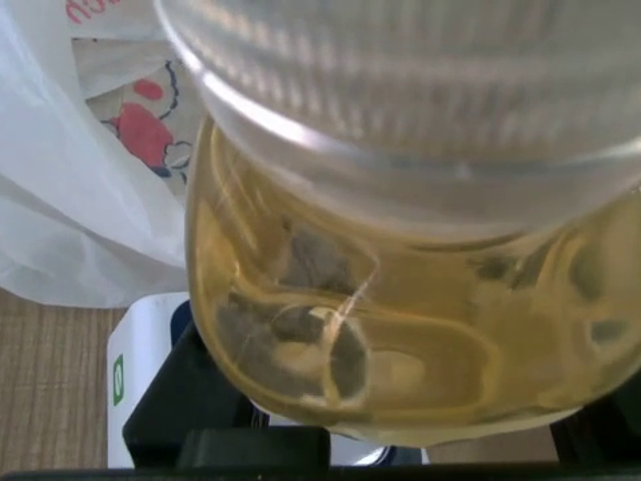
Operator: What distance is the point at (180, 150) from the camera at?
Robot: 28.2 centimetres
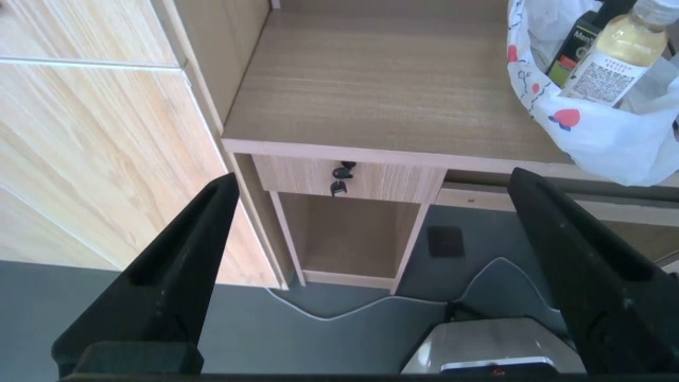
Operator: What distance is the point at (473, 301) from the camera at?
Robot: 107.9 centimetres
